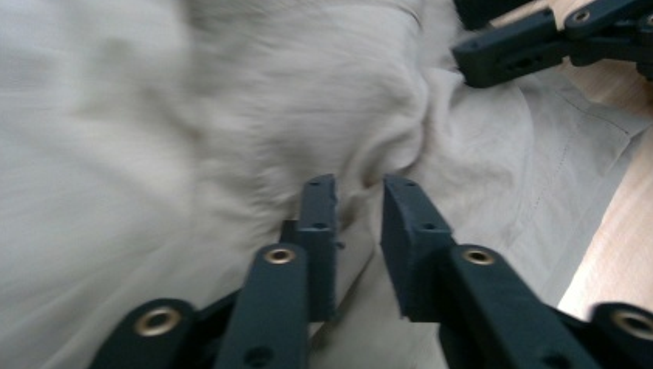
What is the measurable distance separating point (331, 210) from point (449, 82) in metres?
0.12

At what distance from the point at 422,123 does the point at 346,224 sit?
0.215ft

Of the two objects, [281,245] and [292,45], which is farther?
[292,45]

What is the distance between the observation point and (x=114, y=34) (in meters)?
0.15

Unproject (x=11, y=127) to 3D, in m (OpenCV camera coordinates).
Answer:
(-0.121, -0.022, 0.128)

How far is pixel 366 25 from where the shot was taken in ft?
0.57

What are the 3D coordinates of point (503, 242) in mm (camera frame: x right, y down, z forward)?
(76, 25, 144)

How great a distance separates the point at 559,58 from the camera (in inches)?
5.32

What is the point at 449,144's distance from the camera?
157 mm

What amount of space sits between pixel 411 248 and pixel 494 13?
0.16m

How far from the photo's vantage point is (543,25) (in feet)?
0.42

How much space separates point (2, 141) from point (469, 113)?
19.5cm

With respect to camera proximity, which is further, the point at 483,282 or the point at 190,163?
the point at 190,163

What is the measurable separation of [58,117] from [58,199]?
0.04 meters

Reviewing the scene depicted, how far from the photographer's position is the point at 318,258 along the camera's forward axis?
0.258 ft

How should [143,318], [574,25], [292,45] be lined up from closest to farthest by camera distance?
[143,318], [574,25], [292,45]

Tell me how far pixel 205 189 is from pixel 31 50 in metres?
0.10

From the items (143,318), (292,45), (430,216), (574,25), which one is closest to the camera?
(143,318)

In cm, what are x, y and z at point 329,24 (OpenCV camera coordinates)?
(0.2, -8.2, 17.2)

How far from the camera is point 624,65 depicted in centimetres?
18.4

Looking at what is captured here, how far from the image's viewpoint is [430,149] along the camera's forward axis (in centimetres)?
15.7

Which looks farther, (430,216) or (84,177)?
(84,177)

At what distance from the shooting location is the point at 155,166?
0.431 ft
